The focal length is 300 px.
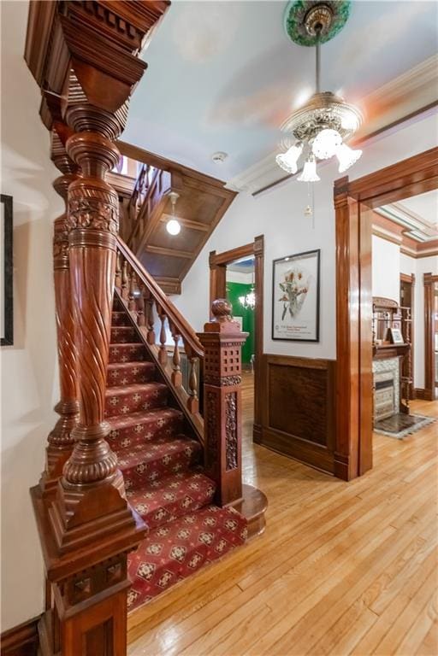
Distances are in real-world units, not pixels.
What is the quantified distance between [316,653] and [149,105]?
3.30 meters

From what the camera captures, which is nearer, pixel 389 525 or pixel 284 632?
pixel 284 632

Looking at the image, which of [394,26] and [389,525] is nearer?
[394,26]

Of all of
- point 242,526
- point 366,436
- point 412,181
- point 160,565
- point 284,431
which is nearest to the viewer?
point 160,565

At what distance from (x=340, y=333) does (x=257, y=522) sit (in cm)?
163

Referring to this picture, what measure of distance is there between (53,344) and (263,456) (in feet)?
8.32

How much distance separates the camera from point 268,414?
3.42 metres

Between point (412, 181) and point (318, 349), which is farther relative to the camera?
point (318, 349)

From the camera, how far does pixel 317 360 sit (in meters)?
2.88

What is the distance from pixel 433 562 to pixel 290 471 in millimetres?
1224

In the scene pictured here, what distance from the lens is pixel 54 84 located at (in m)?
0.90

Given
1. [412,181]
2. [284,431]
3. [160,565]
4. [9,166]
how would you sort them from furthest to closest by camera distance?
[284,431] → [412,181] → [160,565] → [9,166]

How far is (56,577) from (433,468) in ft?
10.7

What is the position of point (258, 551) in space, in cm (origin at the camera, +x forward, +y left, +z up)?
(179, -23, -132)

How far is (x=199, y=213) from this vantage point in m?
3.98

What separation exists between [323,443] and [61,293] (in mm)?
2591

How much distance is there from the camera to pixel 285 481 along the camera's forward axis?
2627mm

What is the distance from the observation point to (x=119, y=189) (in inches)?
185

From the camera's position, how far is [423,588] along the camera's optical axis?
5.02ft

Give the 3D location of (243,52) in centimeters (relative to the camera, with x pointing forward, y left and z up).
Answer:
(180, -15, 164)

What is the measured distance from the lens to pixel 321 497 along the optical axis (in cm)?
237

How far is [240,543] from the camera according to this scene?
181 cm

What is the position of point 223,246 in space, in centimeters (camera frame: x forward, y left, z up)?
(409, -6, 110)
